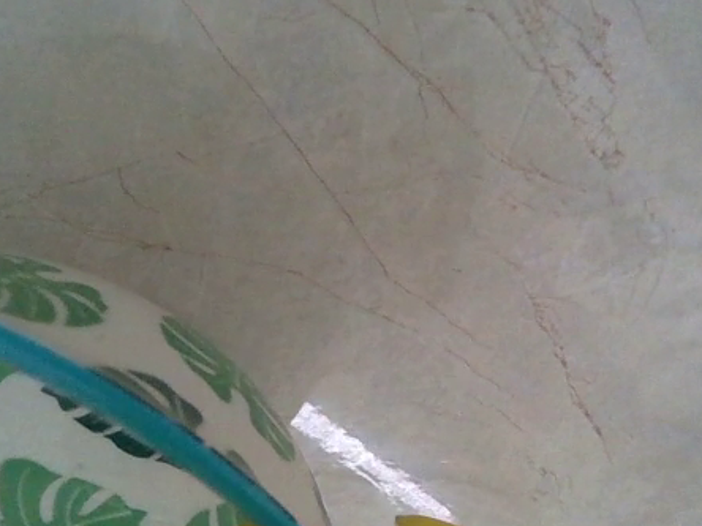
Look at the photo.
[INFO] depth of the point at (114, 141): 9.8 cm.
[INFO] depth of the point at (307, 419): 12.2 cm.
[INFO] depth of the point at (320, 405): 12.1 cm.
